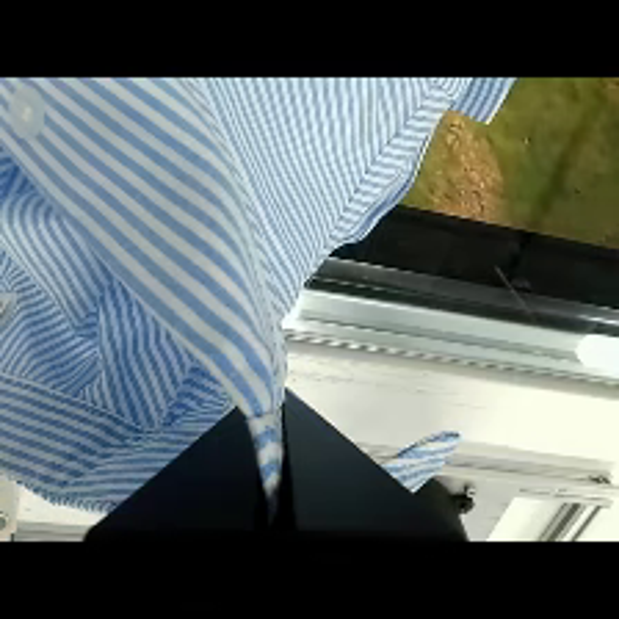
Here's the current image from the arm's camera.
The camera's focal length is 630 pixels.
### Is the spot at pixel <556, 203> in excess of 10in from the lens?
Yep.

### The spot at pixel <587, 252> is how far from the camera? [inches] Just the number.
15.8

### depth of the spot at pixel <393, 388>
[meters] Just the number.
0.448

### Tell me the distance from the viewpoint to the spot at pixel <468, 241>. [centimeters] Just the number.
39.0

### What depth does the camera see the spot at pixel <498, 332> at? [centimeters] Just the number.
42.9

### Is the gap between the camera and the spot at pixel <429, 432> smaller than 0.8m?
Yep.

